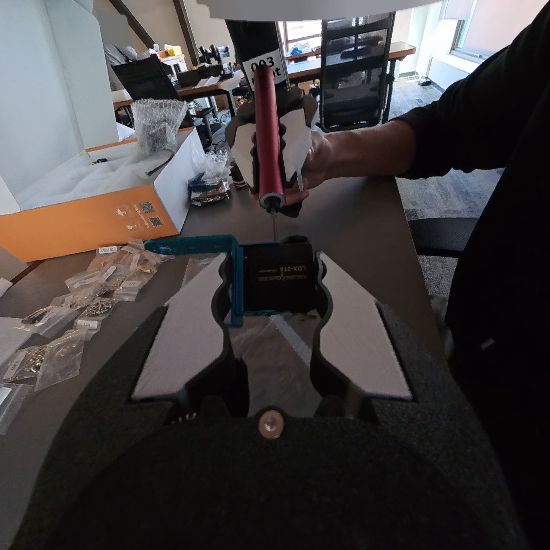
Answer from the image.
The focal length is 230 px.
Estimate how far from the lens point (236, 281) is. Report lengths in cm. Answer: 13.5 cm
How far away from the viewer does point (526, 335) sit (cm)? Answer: 19.2 cm
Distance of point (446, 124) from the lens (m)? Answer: 0.331 m
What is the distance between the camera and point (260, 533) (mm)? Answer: 38 mm
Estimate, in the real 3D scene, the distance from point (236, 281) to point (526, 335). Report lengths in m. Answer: 0.243 m
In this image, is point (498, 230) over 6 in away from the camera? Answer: yes
